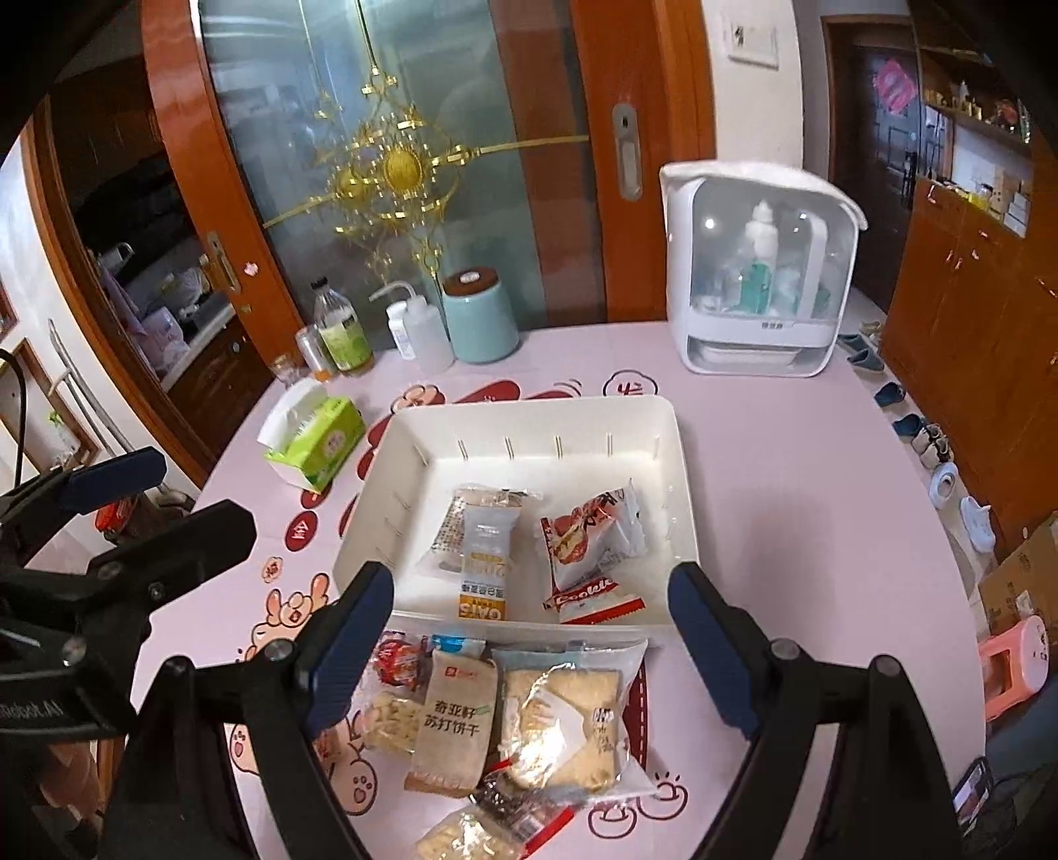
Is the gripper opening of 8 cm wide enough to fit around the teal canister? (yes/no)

no

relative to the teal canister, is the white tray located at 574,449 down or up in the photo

down

